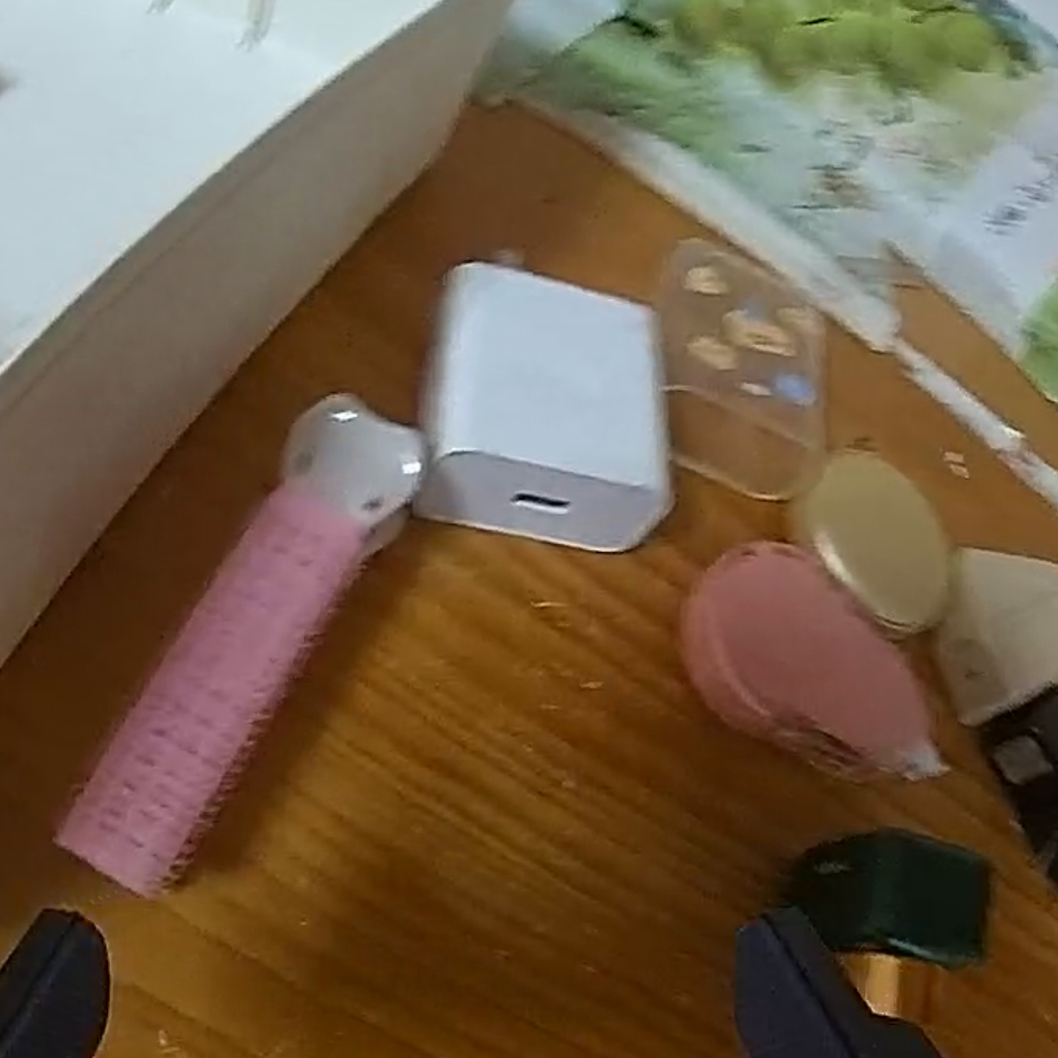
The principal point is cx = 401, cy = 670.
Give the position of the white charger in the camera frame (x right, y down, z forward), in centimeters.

(3.0, -5.7, 20.3)

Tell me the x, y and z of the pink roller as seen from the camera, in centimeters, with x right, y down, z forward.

(-3.4, -0.2, 17.3)

